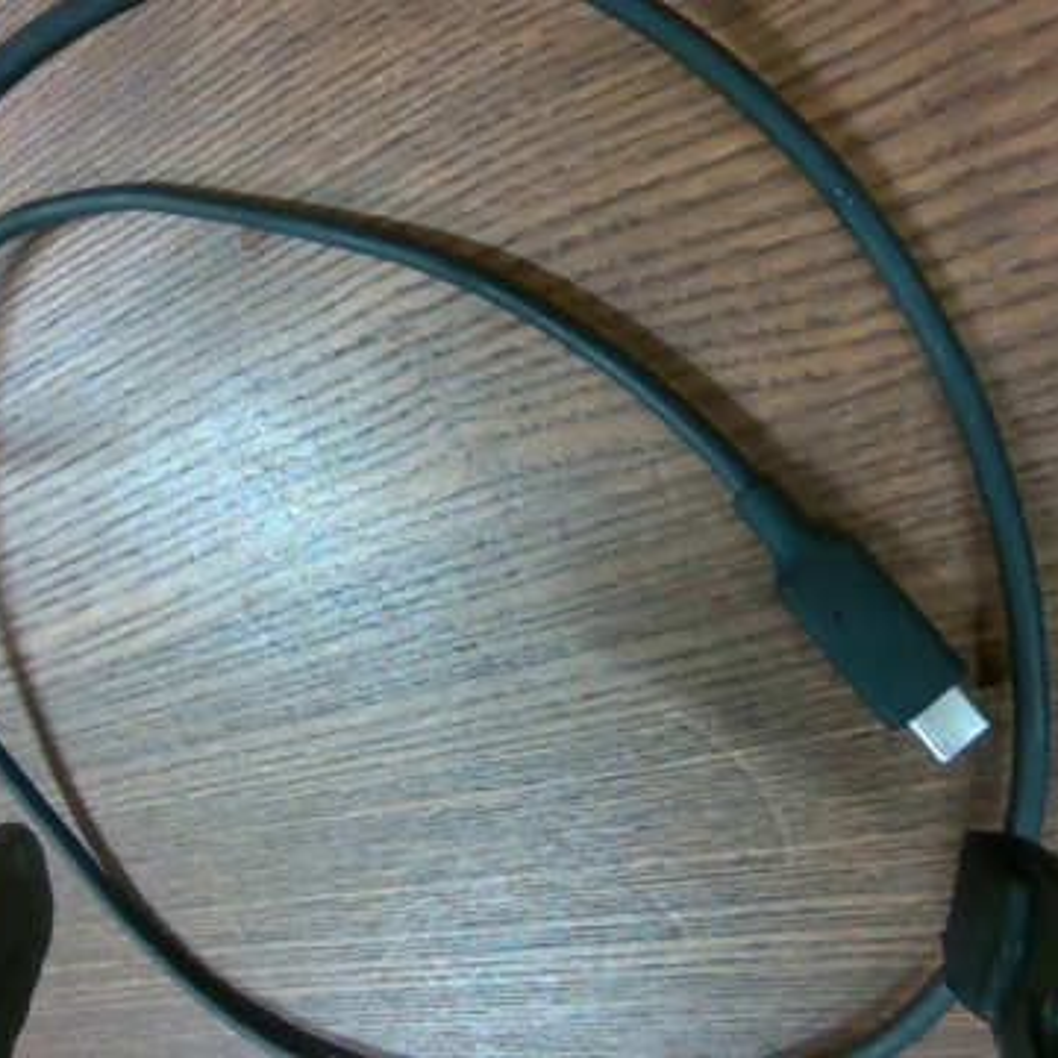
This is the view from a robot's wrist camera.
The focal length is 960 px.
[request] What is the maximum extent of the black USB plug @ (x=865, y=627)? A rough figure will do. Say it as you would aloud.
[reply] Four centimetres
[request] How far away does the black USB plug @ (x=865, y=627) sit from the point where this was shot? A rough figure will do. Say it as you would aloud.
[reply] Twelve centimetres
